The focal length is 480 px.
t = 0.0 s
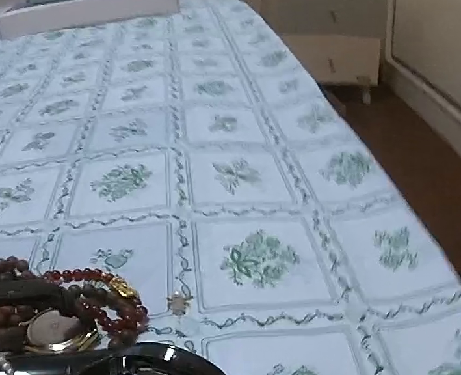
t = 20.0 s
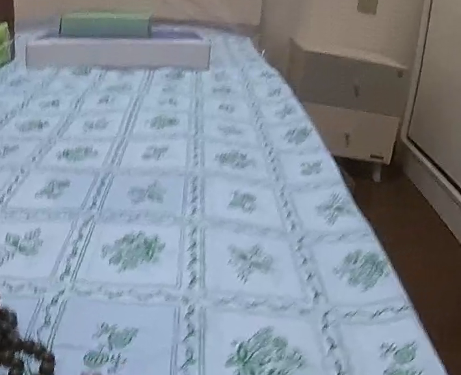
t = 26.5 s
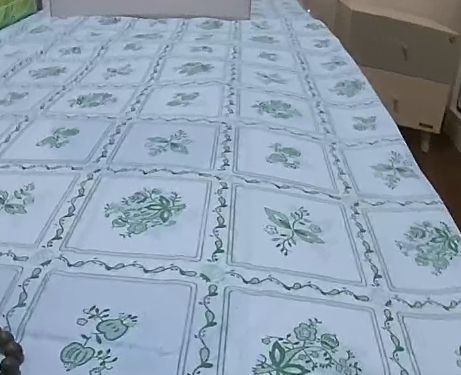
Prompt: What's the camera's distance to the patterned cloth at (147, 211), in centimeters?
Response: 27.7 centimeters

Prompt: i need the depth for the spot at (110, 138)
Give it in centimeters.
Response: 36.4 centimeters

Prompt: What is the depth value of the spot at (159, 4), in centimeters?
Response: 82.4 centimeters

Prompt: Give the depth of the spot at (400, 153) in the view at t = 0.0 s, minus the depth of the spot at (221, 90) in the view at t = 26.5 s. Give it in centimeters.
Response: 103.9 centimeters

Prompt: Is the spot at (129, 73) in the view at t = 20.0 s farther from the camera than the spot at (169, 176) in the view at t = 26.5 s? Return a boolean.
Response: true

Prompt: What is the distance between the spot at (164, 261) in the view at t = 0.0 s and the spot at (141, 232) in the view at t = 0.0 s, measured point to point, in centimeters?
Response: 3.5 centimeters

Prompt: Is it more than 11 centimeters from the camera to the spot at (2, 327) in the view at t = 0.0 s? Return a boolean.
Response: true

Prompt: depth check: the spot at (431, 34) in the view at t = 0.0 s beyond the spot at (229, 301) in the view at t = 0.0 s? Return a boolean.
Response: true

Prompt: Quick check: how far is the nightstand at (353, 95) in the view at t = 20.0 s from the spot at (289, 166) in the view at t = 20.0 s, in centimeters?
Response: 131.3 centimeters

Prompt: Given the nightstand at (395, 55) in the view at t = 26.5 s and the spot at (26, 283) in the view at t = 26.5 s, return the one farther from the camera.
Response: the nightstand at (395, 55) in the view at t = 26.5 s

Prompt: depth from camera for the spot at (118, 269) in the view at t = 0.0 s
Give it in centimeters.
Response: 26.9 centimeters

